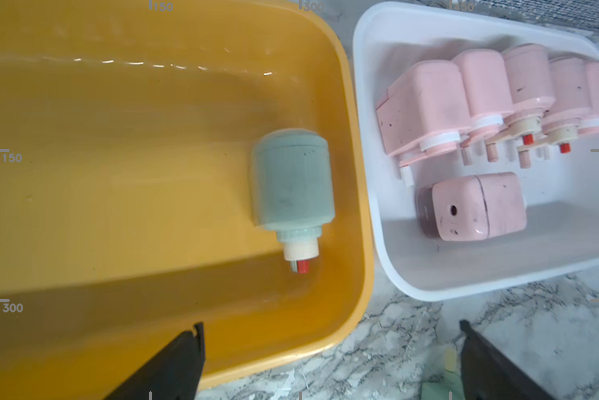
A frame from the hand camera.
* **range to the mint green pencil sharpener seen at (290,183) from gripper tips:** 100 mm
